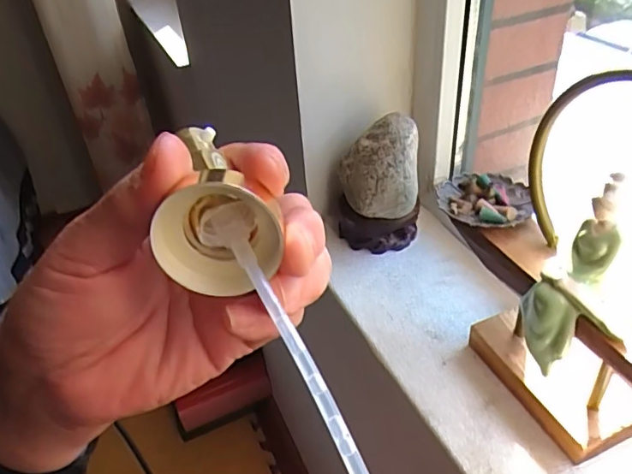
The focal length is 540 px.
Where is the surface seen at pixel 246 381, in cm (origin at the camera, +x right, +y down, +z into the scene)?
(-17.4, 36.1, 134.5)

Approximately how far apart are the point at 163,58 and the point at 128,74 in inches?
8.24

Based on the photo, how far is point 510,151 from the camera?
691 millimetres

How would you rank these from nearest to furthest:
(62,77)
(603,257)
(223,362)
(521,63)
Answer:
1. (223,362)
2. (603,257)
3. (521,63)
4. (62,77)

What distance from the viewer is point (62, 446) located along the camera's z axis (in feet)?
0.75

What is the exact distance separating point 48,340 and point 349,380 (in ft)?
3.59

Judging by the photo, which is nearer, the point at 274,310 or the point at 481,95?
the point at 274,310

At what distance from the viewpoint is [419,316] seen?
52.5 cm

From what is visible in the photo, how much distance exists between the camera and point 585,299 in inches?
14.18

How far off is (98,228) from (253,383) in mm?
1261

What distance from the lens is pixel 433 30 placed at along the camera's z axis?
57.8 cm

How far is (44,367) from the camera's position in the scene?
19.4cm

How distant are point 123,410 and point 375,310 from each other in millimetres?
354

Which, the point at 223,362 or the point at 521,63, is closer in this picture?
the point at 223,362

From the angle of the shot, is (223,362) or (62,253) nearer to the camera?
(62,253)

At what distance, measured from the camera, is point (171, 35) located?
1083 mm

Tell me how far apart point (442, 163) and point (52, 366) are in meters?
0.51

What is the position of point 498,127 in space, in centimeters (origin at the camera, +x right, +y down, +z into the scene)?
(22.4, -13.5, 66.0)

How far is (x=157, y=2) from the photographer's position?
4.192 feet

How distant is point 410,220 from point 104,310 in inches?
18.03

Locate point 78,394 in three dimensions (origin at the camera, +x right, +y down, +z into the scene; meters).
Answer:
(-0.088, 0.058, 0.199)

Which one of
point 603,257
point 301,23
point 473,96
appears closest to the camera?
point 603,257

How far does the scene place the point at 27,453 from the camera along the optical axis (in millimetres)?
233
